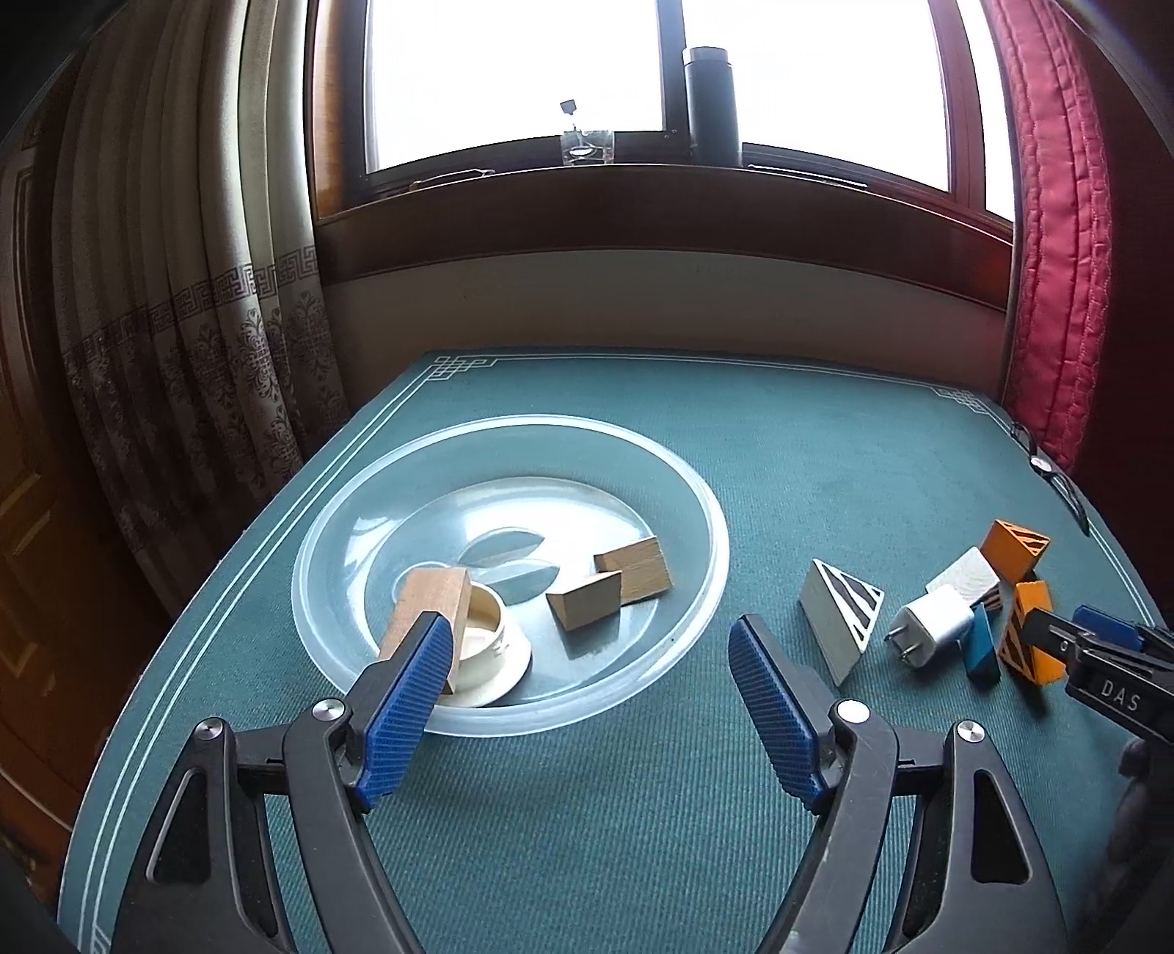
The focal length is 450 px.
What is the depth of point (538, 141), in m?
0.486
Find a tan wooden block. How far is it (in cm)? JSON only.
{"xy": [430, 588], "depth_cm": 17.5}
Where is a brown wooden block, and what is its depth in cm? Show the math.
Pixel: (642, 568)
Endpoints: (624, 546), (642, 599)
Apparent size = √((642 − 624)² + (599 − 546)²) = 56 px
Physical size ≈ 2.8 cm
Distance = focal length × physical size / apparent size = 450 × 2.8 / 56 = 22.5 cm
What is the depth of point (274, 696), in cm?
16.7
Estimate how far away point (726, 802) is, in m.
0.134
